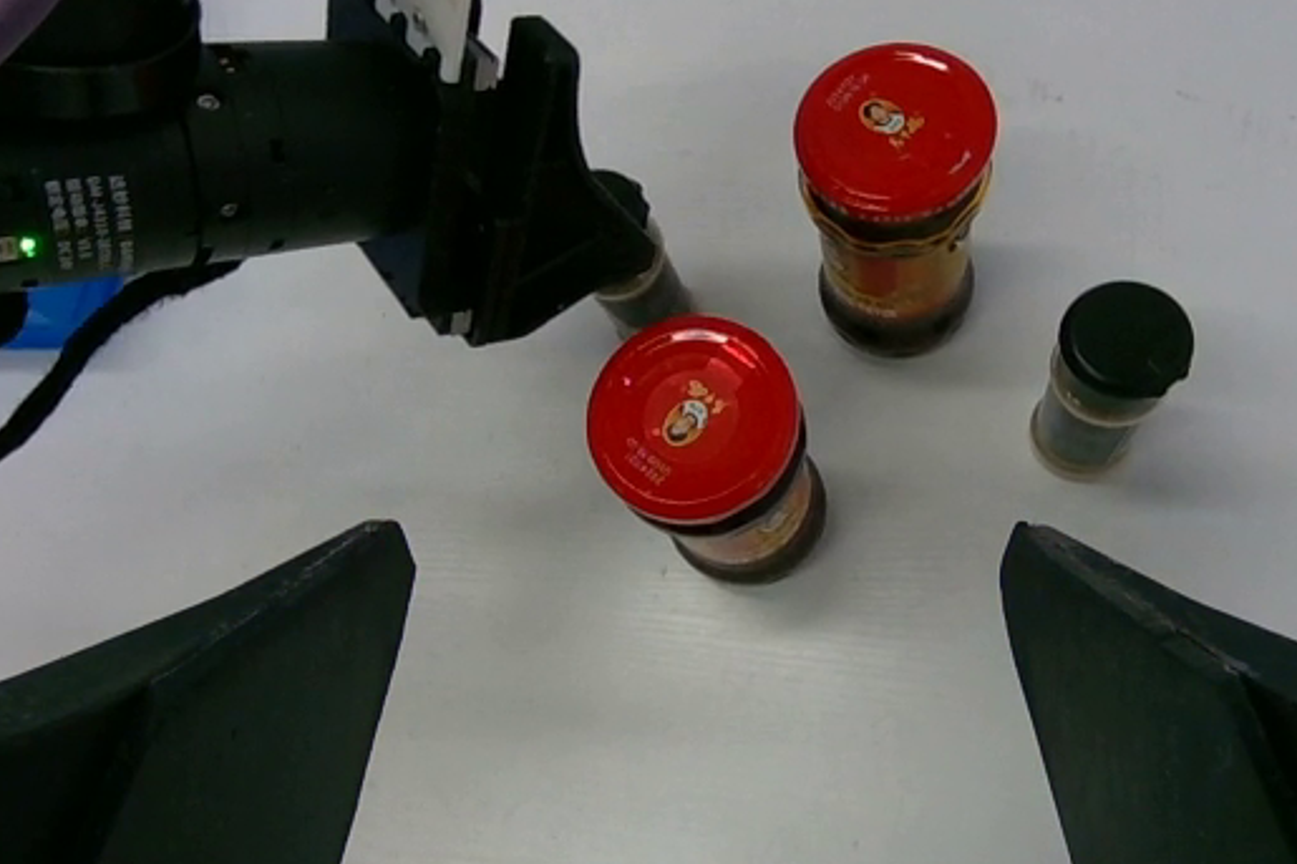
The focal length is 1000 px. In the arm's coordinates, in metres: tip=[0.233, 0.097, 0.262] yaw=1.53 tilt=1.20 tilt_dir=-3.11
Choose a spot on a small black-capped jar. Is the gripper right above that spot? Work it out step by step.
Small black-capped jar: at (1124, 351)
Where the gripper would land: (828, 673)
Gap right in the image ~ 0.103 m
Gap up in the image ~ 0.089 m
Image right, in the arm's axes = (cos(yaw), sin(yaw)) = (cos(1.53), sin(1.53)) = (0.041, 0.999)
Image up, in the arm's axes = (-sin(yaw), cos(yaw)) = (-0.999, 0.041)
Move = gap right * image right + gap up * image up = 0.103 * (0.041, 0.999) + 0.089 * (-0.999, 0.041) = (-0.085, 0.107) m
Goal = tip + move = (0.233, 0.097) + (-0.085, 0.107) = (0.148, 0.204) m
Distance to move = sqrt((-0.085)**2 + 0.107**2) = 0.137 m
Lined up (within 0.02 m)? 0.137 >= 0.02, so no
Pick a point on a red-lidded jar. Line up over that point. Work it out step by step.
Red-lidded jar: at (698, 432)
Where the gripper would land: (828, 673)
Gap right in the image ~ -0.027 m
Gap up in the image ~ 0.061 m
Image right, in the arm's axes = (cos(yaw), sin(yaw)) = (cos(1.53), sin(1.53)) = (0.041, 0.999)
Image up, in the arm's axes = (-sin(yaw), cos(yaw)) = (-0.999, 0.041)
Move = gap right * image right + gap up * image up = -0.027 * (0.041, 0.999) + 0.061 * (-0.999, 0.041) = (-0.062, -0.024) m
Goal = tip + move = (0.233, 0.097) + (-0.062, -0.024) = (0.171, 0.073) m
Distance to move = sqrt((-0.062)**2 + (-0.024)**2) = 0.066 m
Lined up before moving (within 0.02 m)? 0.066 >= 0.02, so no
